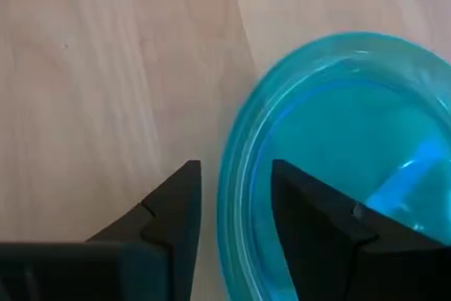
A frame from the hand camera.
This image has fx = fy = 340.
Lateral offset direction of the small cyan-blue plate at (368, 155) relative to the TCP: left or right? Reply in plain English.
Right, no doubt.
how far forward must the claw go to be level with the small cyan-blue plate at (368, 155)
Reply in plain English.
4.3 centimetres along the approach axis.
